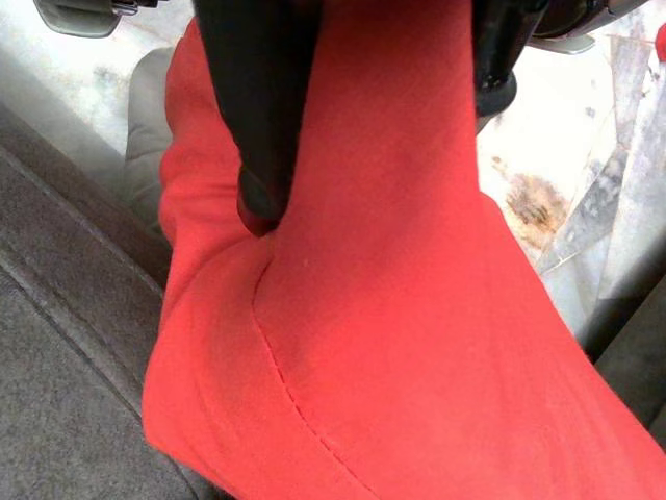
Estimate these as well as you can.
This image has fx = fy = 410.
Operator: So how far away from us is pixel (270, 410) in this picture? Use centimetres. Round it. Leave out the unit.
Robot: 6
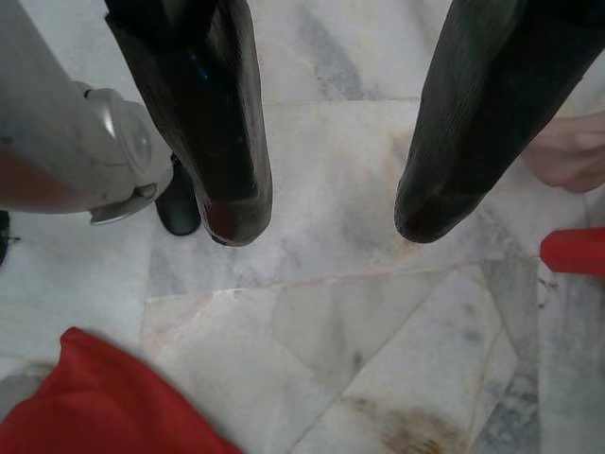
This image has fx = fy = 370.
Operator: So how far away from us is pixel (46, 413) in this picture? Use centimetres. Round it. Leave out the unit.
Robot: 43
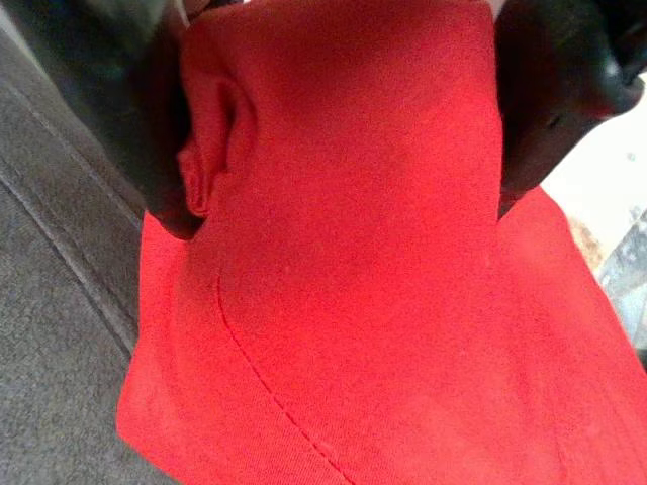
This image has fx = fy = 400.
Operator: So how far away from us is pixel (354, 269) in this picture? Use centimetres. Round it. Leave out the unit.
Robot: 6
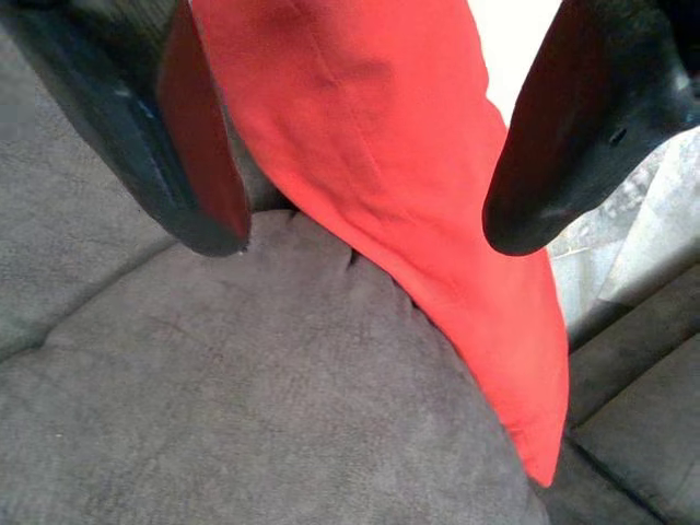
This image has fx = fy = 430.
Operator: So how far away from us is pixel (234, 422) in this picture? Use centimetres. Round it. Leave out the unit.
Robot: 17
